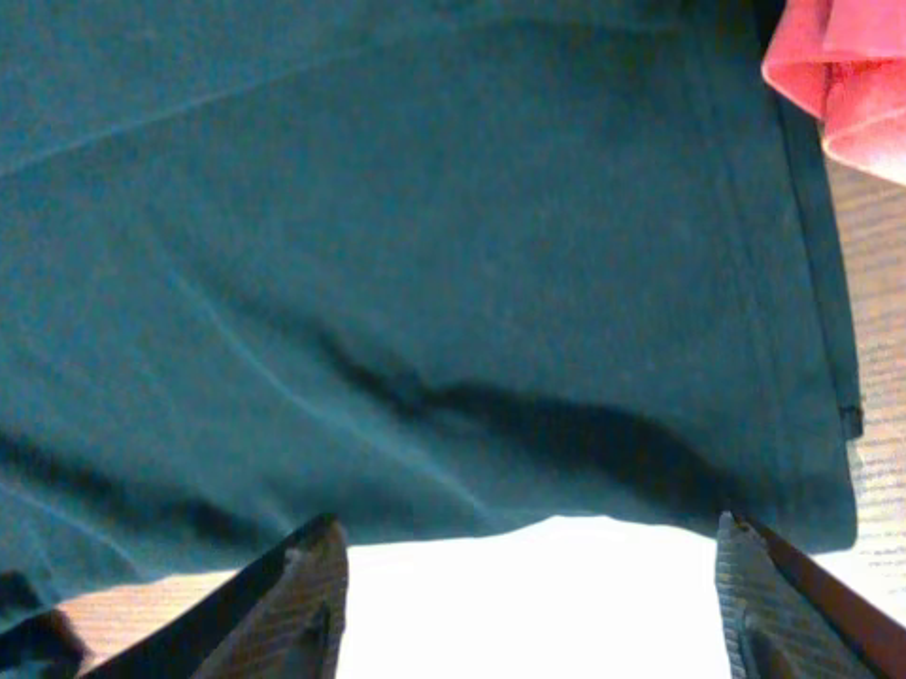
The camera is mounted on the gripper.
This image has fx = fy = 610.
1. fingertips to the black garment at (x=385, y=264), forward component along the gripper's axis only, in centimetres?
~11.4 centimetres
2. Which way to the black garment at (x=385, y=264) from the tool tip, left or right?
left
